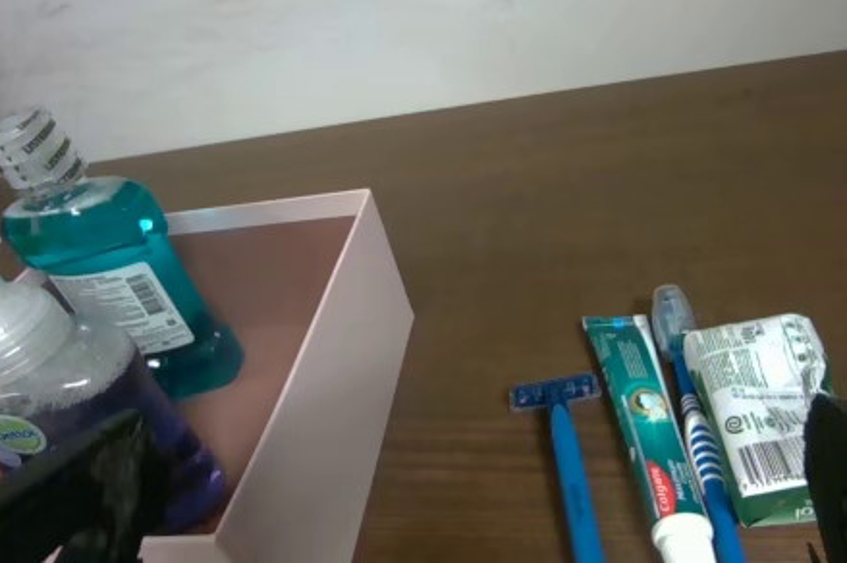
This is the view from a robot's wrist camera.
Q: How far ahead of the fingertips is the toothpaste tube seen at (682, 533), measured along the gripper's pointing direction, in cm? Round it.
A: 8 centimeters
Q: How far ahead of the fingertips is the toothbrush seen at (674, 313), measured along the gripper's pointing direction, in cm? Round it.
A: 19 centimeters
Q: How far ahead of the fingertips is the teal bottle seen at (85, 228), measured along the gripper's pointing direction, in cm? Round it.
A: 19 centimeters
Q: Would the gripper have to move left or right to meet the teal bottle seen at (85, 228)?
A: left
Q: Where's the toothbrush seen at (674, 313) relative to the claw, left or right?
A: right
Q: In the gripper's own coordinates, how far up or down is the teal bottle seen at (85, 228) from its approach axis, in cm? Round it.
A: 6 centimeters down
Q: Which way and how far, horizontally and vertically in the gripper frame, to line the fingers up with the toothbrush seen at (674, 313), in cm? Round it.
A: 11 centimeters to the right and 10 centimeters down
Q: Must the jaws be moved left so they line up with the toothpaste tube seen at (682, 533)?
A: no
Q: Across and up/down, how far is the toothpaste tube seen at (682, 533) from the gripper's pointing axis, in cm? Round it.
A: 8 centimeters to the right and 12 centimeters down
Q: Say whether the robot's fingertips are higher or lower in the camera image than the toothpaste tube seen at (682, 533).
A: higher
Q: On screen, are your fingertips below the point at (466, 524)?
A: no
